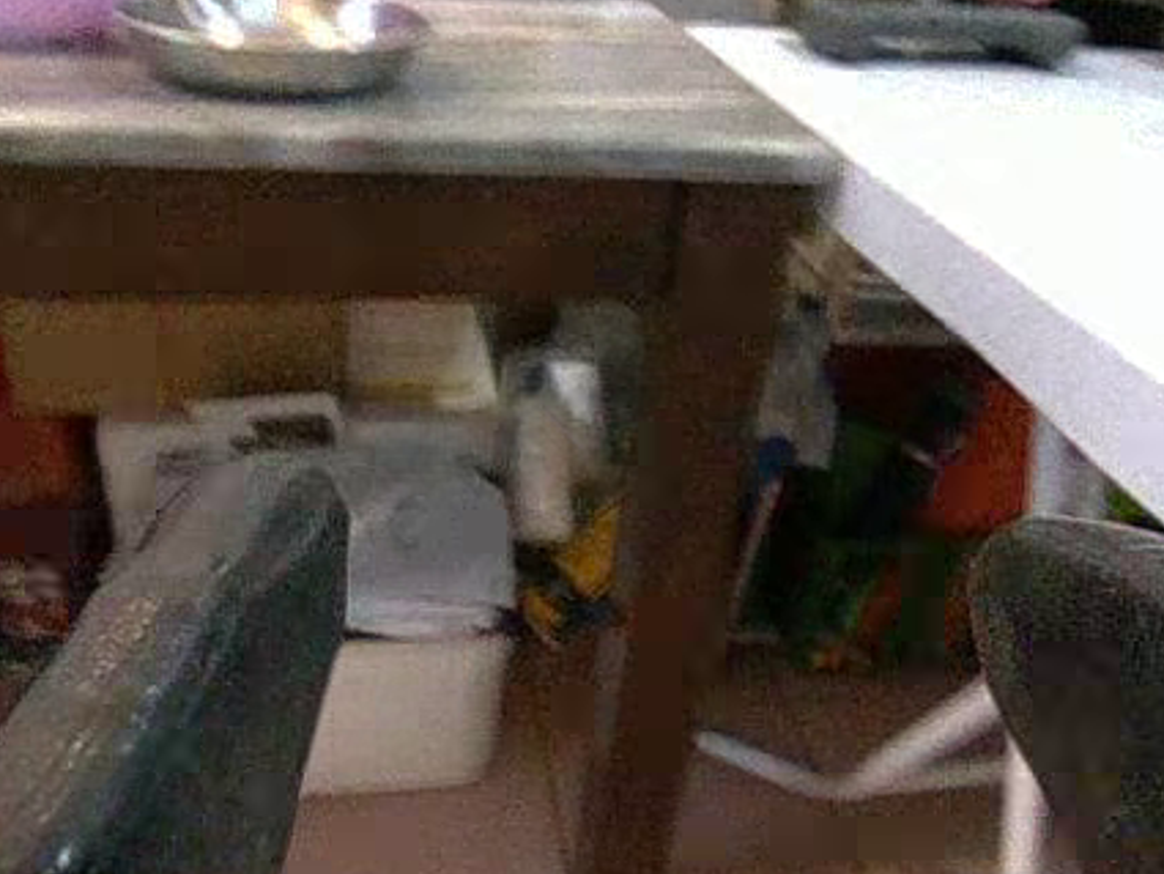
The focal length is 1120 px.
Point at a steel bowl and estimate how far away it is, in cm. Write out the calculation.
Pixel: (214, 56)
Endpoints: (121, 32), (419, 45)
Apparent span = sqrt((419 - 121)**2 + (45 - 32)**2) = 298 px
Real span ~ 14.1 cm
Depth = focal length * real span / apparent span = 1120 * 14.1 / 298 = 53.0 cm
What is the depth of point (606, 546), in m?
1.128
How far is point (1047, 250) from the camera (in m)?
0.460
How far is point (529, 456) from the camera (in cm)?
109.7
